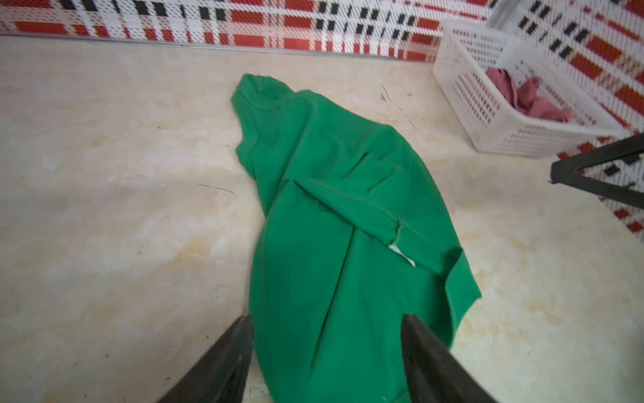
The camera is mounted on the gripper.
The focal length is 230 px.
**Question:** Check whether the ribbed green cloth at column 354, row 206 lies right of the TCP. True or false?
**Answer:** true

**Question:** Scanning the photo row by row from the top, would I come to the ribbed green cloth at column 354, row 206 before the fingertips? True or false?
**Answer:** true

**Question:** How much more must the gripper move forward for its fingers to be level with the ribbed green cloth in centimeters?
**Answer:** 20.2 cm

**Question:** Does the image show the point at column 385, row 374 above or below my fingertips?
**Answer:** below

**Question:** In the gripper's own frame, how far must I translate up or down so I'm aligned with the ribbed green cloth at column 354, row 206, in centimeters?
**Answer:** down by 5.4 cm

